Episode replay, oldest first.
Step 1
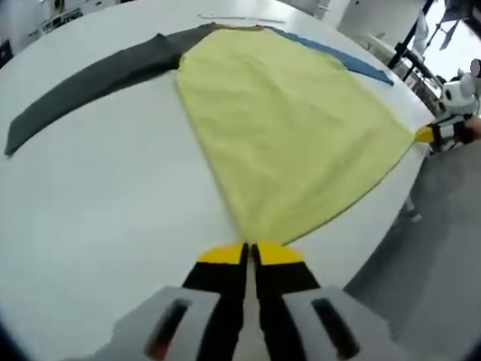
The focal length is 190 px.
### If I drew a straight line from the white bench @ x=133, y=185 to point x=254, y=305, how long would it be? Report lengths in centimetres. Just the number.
13.1

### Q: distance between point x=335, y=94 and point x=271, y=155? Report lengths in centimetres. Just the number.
18.6

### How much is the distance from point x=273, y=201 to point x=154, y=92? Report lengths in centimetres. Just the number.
18.0

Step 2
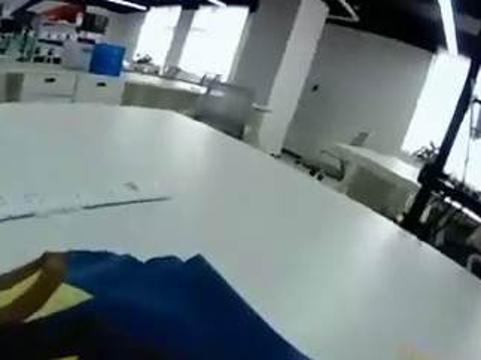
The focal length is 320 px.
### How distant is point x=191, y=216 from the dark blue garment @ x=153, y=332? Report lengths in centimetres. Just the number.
19.0

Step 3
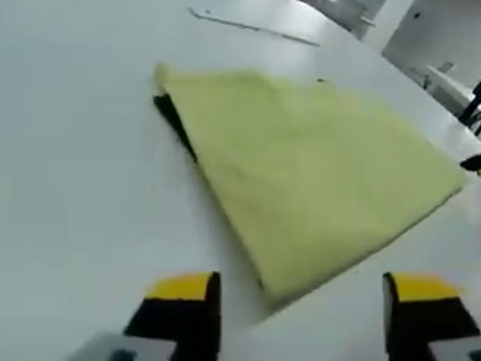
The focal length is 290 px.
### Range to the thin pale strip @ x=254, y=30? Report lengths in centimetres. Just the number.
45.3

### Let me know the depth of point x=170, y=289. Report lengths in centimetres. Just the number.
9.9

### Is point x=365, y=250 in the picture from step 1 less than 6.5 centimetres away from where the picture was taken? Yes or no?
No

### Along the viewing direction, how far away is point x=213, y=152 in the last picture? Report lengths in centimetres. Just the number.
19.3

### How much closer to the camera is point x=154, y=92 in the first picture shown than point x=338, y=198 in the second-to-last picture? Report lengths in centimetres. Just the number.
44.5

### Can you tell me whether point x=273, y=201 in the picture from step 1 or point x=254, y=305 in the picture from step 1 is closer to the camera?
point x=254, y=305 in the picture from step 1

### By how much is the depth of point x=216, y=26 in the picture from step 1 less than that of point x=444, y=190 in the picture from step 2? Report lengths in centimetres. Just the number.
37.5

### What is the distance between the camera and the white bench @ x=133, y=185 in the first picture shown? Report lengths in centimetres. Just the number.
14.2

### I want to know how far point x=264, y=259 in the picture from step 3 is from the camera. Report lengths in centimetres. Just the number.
15.0

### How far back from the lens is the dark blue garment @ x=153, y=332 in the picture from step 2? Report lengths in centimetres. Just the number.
16.5

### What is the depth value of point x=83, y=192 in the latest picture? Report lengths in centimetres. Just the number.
14.2

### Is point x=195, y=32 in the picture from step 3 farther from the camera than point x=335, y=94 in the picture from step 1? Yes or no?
Yes

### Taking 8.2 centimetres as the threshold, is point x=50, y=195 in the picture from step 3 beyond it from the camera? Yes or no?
Yes

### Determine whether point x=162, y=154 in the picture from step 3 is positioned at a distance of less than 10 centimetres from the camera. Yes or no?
No

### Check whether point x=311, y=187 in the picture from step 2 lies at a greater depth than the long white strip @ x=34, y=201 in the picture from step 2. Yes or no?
Yes

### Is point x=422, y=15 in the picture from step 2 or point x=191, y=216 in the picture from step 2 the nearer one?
point x=191, y=216 in the picture from step 2

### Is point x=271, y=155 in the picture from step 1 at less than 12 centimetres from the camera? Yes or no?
No

